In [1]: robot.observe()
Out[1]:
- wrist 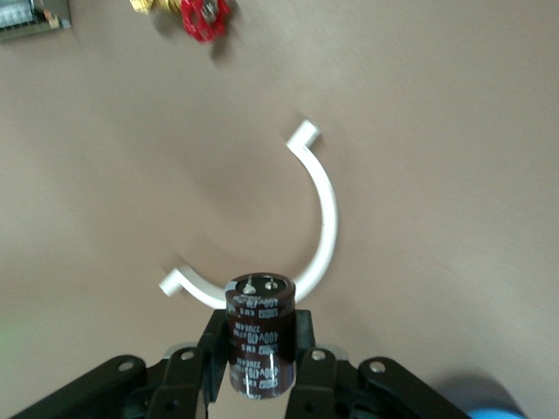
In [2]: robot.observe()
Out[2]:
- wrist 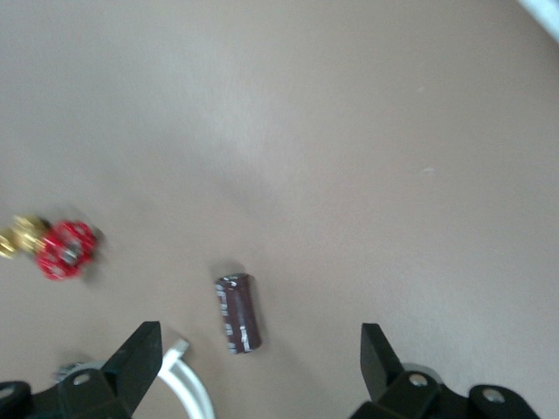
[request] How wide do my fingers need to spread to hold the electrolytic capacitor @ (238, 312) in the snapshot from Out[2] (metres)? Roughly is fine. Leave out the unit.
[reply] 0.03
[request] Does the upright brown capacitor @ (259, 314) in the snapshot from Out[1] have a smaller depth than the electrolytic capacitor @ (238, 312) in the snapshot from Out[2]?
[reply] Yes
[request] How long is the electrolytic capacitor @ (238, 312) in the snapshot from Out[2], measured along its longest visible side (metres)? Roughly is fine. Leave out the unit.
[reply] 0.06
